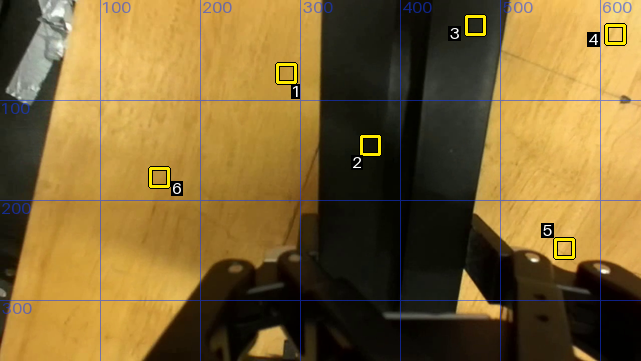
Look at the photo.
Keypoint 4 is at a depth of 0.201 metres.
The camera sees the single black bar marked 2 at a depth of 0.138 metres.
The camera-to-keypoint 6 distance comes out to 0.209 metres.
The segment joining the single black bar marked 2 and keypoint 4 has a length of 0.169 metres.
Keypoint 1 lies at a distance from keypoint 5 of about 0.195 metres.
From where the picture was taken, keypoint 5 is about 0.223 metres away.
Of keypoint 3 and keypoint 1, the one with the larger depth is keypoint 1.
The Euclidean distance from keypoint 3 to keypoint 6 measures 0.175 metres.
